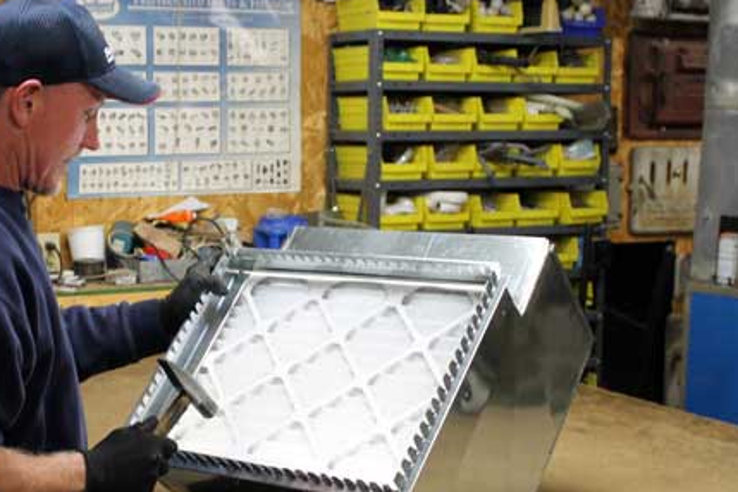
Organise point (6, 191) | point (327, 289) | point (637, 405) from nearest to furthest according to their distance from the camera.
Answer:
1. point (6, 191)
2. point (327, 289)
3. point (637, 405)

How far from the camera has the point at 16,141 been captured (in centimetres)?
160

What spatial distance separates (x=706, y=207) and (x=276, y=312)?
226cm

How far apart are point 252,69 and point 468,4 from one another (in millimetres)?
724

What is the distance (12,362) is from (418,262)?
60 centimetres

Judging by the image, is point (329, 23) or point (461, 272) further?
point (329, 23)

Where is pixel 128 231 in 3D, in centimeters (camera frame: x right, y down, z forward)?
(-70, -4, 374)

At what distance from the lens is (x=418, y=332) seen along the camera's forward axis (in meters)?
1.74

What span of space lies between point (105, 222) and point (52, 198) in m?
0.20

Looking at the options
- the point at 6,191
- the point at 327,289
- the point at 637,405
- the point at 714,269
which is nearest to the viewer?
the point at 6,191

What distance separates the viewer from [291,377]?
5.84 ft

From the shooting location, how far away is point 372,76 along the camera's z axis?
13.0 ft

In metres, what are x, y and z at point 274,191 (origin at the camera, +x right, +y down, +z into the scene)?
(-0.30, -0.17, 4.11)

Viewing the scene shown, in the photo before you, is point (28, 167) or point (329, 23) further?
point (329, 23)

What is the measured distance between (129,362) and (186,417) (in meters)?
0.27

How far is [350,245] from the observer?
6.55 ft

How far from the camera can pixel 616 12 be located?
4.78 metres

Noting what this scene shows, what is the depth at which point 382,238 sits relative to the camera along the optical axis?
77.0 inches

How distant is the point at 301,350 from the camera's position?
5.97 ft

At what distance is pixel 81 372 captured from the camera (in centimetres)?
199

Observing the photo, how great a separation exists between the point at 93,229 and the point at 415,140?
3.46 ft

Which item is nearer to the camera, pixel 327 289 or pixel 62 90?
pixel 62 90

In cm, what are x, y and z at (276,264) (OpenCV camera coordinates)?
(-14, 3, 197)
